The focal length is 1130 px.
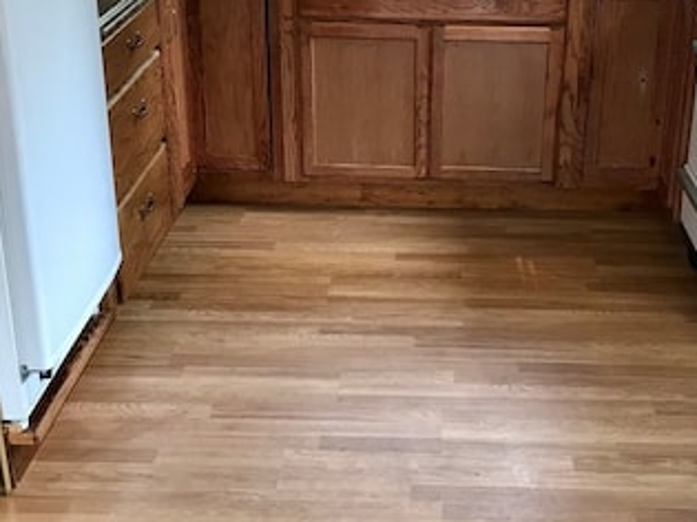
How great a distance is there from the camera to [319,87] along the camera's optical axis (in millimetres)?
3848

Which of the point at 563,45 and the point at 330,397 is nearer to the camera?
the point at 330,397

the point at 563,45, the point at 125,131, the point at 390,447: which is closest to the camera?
the point at 390,447

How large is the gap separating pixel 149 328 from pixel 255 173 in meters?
0.95

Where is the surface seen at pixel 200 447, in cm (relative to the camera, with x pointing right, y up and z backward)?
(-34, -43, -267)

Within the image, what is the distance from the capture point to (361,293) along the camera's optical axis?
341 centimetres

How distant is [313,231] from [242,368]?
0.96 m

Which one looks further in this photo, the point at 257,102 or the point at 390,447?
the point at 257,102

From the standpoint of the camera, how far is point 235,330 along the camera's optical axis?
320cm

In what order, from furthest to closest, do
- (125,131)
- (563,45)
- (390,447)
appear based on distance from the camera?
(563,45) > (125,131) > (390,447)

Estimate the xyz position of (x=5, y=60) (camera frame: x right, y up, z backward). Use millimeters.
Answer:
(-666, 391, -2260)

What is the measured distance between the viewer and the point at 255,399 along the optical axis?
285cm

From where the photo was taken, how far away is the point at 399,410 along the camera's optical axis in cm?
280

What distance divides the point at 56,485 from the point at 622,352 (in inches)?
59.0

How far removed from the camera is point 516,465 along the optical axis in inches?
101

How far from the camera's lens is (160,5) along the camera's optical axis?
3468mm

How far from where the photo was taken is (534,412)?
2782 millimetres

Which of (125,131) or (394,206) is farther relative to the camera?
(394,206)

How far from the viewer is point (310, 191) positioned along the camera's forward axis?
159 inches

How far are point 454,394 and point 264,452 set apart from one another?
20.6 inches

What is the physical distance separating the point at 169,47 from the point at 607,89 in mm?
1442

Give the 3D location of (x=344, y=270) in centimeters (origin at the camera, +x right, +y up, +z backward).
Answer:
(-1, -3, -356)

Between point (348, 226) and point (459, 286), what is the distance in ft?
1.96
